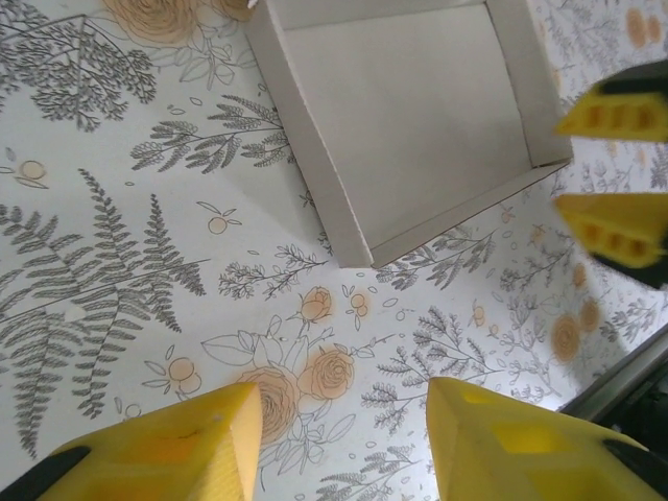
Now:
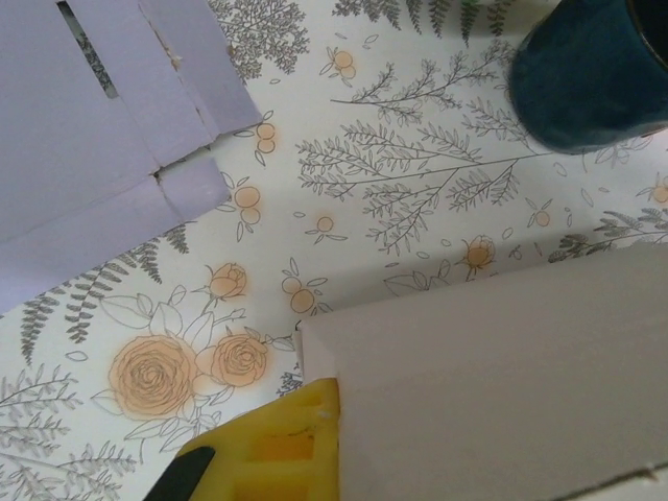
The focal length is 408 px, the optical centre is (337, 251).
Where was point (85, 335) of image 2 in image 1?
out of view
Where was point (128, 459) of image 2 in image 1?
out of view
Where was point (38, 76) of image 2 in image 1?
out of view
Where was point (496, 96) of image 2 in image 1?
out of view
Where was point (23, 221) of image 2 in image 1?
out of view
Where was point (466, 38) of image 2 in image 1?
out of view
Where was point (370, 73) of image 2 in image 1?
out of view
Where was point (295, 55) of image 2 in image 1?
out of view
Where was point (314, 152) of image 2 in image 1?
out of view
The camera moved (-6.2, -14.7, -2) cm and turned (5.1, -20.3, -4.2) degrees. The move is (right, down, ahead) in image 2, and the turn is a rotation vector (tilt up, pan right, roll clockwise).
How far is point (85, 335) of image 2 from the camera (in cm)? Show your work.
Same point in image 1: out of view, so can't triangulate
Estimated depth ≈ 19.2 cm
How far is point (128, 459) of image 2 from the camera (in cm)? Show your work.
Same point in image 1: out of view, so can't triangulate
Estimated depth ≈ 19.1 cm
